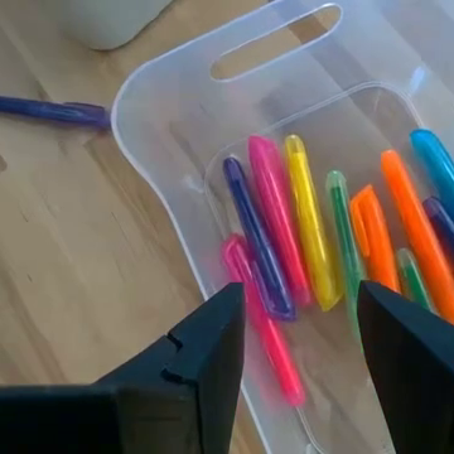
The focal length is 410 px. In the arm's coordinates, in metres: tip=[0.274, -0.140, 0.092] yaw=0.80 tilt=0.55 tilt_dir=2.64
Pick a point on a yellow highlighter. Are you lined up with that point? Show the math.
Yellow highlighter: pixel (325, 285)
Spot straight below the gripper: (318, 297)
Offset right in the image ≈ 0.004 m
Offset up in the image ≈ 0.006 m
Image right, in the arm's axes = (cos(yaw), sin(yaw)) = (cos(0.80), sin(0.80)) = (0.697, 0.717)
Image up, in the arm's axes = (-sin(yaw), cos(yaw)) = (-0.717, 0.697)
Move = offset right × image right + offset up × image up = 0.004 × (0.697, 0.717) + 0.006 × (-0.717, 0.697) = (-0.002, 0.007) m
Target = tip + move = (0.274, -0.140) + (-0.002, 0.007) = (0.272, -0.133) m
Length of the move = √((-0.002)² + 0.007²) = 0.007 m
Lined up (within 0.02 m)? 0.007 < 0.02, so yes
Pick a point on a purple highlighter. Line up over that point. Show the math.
Purple highlighter: pixel (280, 308)
Spot straight below the gripper: (318, 297)
Offset right in the image ≈ -0.018 m
Offset up in the image ≈ -0.005 m
Image right, in the arm's axes = (cos(yaw), sin(yaw)) = (cos(0.80), sin(0.80)) = (0.697, 0.717)
Image up, in the arm's axes = (-sin(yaw), cos(yaw)) = (-0.717, 0.697)
Move = offset right × image right + offset up × image up = -0.018 × (0.697, 0.717) + (-0.005) × (-0.717, 0.697) = (-0.009, -0.016) m
Target = tip + move = (0.274, -0.140) + (-0.009, -0.016) = (0.265, -0.156) m
Length of the move = √((-0.009)² + (-0.016)²) = 0.018 m
Already lined up (within 0.02 m)? 0.018 < 0.02, so yes
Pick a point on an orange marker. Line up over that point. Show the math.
Orange marker: pixel (452, 307)
Spot straight below the gripper: (318, 297)
Offset right in the image ≈ 0.061 m
Offset up in the image ≈ -0.004 m
Image right, in the arm's axes = (cos(yaw), sin(yaw)) = (cos(0.80), sin(0.80)) = (0.697, 0.717)
Image up, in the arm's axes = (-sin(yaw), cos(yaw)) = (-0.717, 0.697)
Move = offset right × image right + offset up × image up = 0.061 × (0.697, 0.717) + (-0.004) × (-0.717, 0.697) = (0.045, 0.041) m
Target = tip + move = (0.274, -0.140) + (0.045, 0.041) = (0.319, -0.099) m
Length of the move = √(0.045² + 0.041²) = 0.061 m
Already lined up (within 0.02 m)? 0.061 ≥ 0.02, so no
